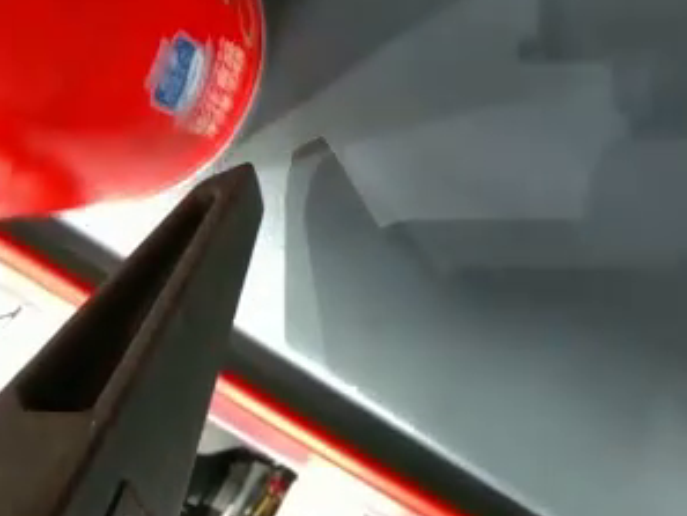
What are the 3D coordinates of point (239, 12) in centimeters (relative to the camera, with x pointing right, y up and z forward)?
(-1.7, 4.2, 13.4)

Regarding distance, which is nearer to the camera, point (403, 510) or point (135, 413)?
point (135, 413)

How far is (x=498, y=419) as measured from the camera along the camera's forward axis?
154 millimetres

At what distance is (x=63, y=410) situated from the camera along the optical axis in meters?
0.089

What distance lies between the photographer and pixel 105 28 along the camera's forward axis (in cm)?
9.2

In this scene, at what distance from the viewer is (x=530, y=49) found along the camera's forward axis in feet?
0.495

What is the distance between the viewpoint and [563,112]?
0.496 ft

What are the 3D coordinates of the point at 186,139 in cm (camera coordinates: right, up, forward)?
(-2.4, 1.8, 12.4)

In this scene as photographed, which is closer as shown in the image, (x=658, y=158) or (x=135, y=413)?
(x=135, y=413)

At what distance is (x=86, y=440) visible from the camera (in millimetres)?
81

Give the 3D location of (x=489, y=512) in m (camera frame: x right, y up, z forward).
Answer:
(0.030, -0.052, 0.157)

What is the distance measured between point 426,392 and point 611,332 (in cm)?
4.0

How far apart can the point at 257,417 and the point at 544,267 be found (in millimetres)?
66

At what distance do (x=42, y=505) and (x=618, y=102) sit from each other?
0.410 ft

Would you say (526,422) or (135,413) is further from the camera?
(526,422)

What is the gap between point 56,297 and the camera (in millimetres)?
161

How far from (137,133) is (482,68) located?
0.073m

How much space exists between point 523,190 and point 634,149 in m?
0.025

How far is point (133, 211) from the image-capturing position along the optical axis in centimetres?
15.8

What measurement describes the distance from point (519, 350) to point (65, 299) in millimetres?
89

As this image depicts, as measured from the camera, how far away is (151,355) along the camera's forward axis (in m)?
0.093
